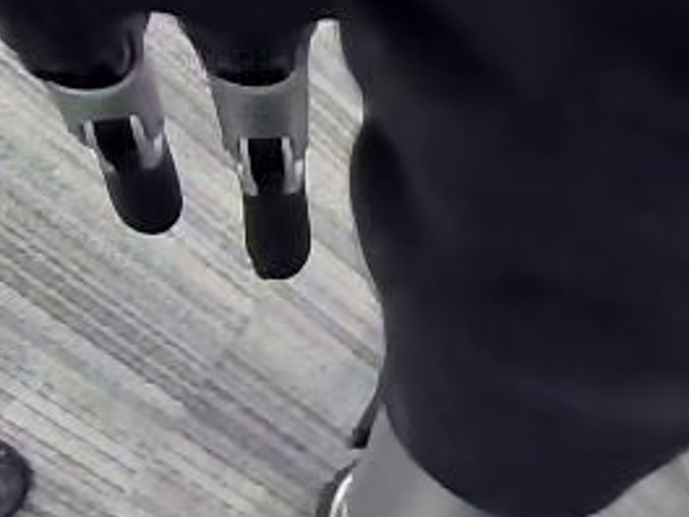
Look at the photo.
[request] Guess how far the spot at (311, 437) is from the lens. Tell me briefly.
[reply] Roughly 24.8 inches.
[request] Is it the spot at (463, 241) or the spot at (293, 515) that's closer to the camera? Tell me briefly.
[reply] The spot at (463, 241), by the look of it.
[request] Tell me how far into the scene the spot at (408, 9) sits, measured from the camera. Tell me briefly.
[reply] Depth: 2.4 inches.
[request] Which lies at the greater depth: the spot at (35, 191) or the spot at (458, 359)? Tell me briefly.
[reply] The spot at (35, 191).
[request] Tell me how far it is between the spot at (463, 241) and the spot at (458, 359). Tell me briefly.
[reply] roughly 0.7 inches
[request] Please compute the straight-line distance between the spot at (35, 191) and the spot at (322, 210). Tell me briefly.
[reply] 8.6 inches or so.
